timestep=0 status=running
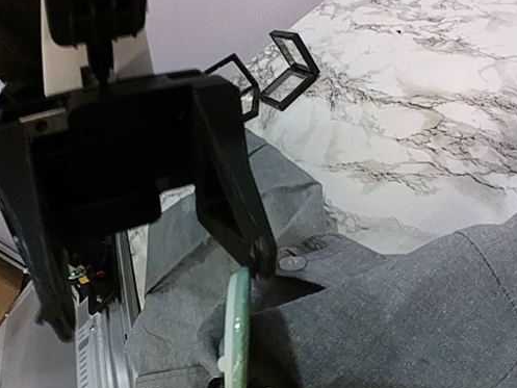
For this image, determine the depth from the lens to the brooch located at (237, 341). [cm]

8.3

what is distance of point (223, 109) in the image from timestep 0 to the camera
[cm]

13.3

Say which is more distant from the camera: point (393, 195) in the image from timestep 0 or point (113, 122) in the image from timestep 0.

point (393, 195) in the image from timestep 0

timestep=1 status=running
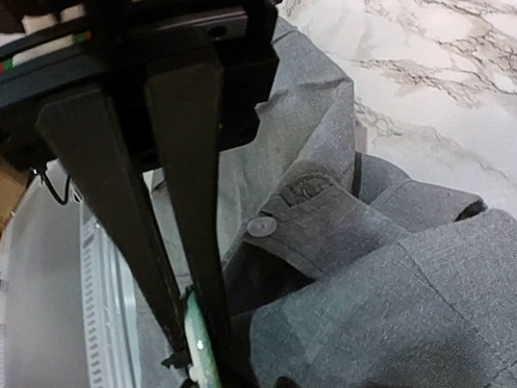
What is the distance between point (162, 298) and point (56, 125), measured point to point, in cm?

5.2

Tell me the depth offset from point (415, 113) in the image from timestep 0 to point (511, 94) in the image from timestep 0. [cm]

-6.2

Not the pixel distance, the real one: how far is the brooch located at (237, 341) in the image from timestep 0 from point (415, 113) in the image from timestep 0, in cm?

32.7

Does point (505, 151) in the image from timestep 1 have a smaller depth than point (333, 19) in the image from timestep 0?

yes

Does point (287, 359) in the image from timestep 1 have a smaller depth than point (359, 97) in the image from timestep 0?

yes

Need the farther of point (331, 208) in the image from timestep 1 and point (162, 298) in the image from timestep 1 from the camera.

point (331, 208) in the image from timestep 1

